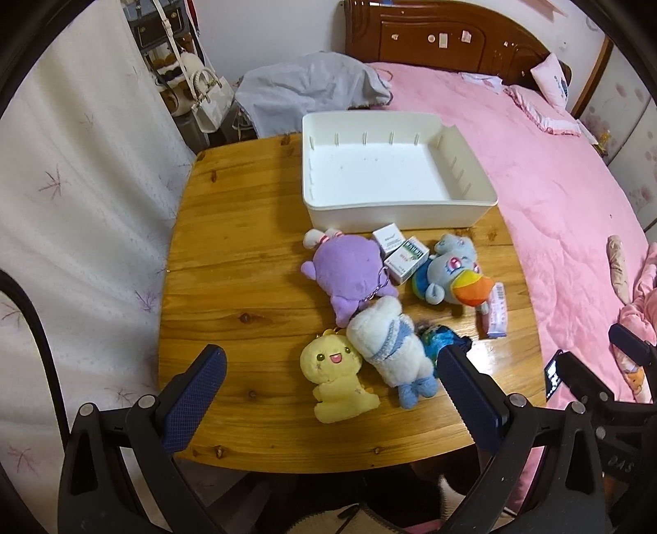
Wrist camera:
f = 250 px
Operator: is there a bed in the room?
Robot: yes, behind the table
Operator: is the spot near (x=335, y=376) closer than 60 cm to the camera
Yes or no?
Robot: Yes
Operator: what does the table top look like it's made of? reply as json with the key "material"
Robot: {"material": "wood"}
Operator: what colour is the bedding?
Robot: light pink
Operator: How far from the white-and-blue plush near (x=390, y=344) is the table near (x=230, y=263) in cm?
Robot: 25.0 cm
